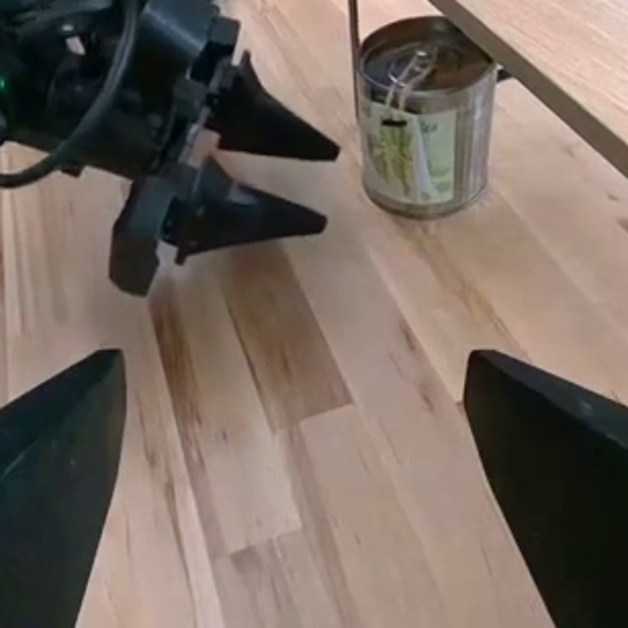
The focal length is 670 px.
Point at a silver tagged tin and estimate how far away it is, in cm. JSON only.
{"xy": [426, 78], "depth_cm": 35.0}
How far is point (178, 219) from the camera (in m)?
0.33
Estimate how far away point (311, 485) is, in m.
0.31
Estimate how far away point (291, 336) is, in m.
0.37
